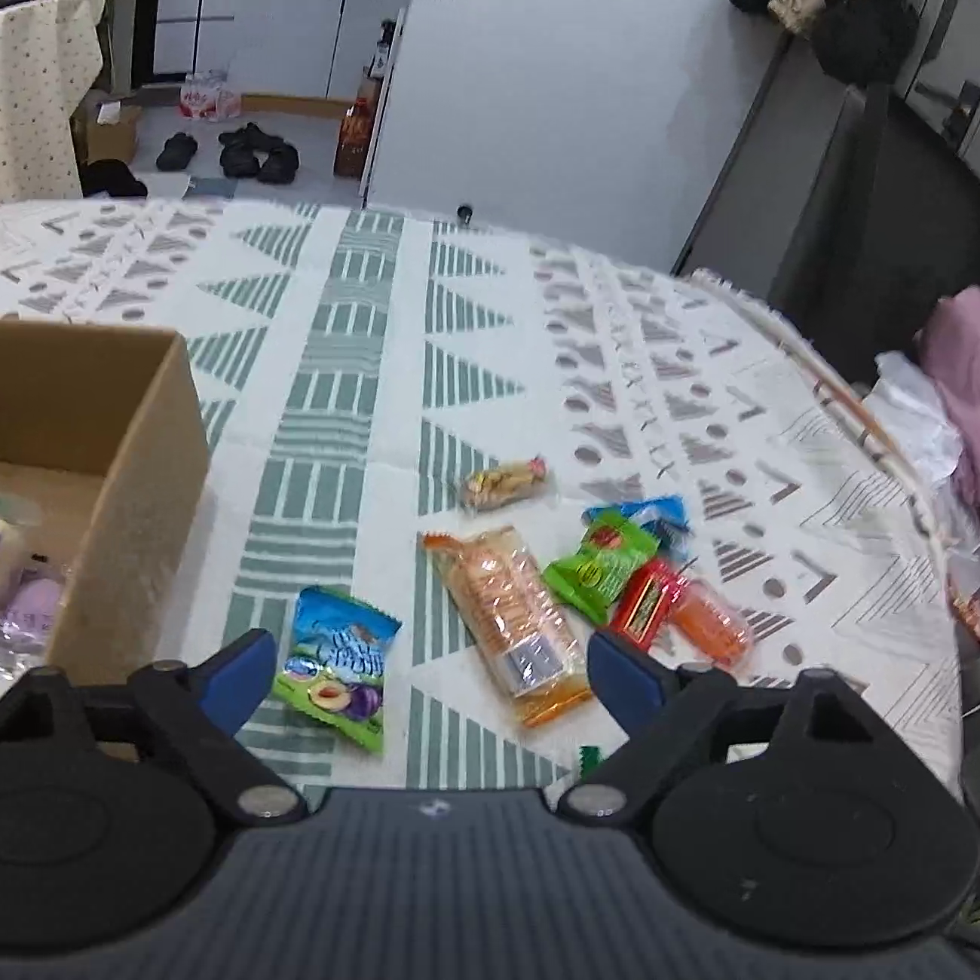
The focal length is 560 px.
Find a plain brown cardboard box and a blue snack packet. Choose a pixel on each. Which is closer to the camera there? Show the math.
Plain brown cardboard box: at (78, 420), depth ≈ 22.6 cm
Blue snack packet: at (333, 672), depth ≈ 20.5 cm
Comparison: 20.5 < 22.6
Closer: blue snack packet
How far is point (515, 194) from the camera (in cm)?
133.7
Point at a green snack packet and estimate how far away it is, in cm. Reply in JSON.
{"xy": [589, 580], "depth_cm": 26.6}
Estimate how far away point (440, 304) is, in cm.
42.1
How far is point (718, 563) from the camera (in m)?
0.314
